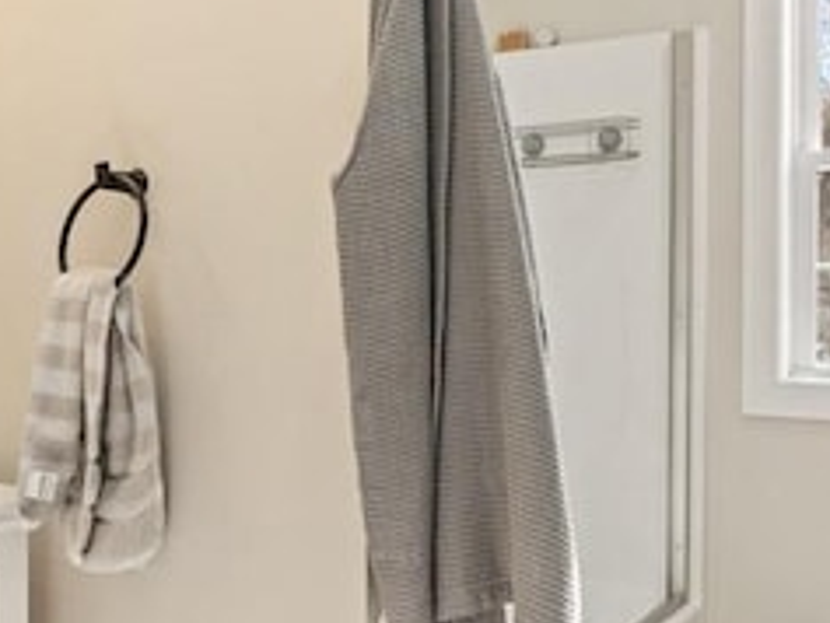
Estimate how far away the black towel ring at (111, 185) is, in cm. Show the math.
Endpoints: (114, 167), (115, 284)
Physical span ≈ 15.4 cm
Span in the image = √((115 - 114)² + (284 - 167)²) = 117 px
Focal length ≈ 1030 px
Depth = focal length × physical span / span in the image = 1030 × 15.4 / 117 = 135.6 cm
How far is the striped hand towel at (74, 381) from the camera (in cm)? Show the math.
Endpoints: (78, 270), (56, 518)
Physical span ≈ 31.0 cm
Span in the image = √((78 - 56)² + (518 - 270)²) = 249 px
Depth = focal length × physical span / span in the image = 1030 × 31.0 / 249 = 128.2 cm
